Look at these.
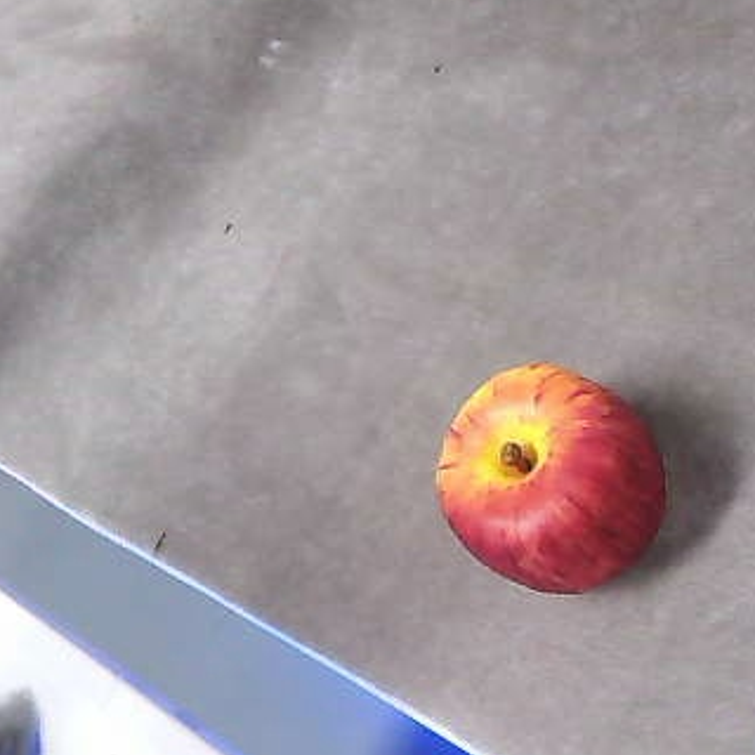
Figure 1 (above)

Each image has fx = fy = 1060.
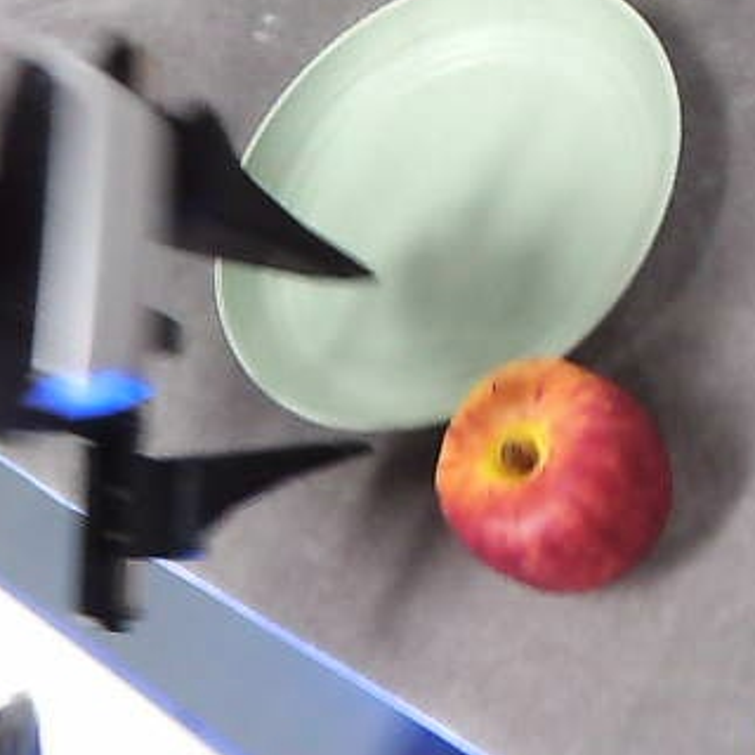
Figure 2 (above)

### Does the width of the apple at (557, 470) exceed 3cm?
Yes.

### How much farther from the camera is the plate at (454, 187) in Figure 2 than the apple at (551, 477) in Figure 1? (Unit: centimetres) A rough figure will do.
12cm.

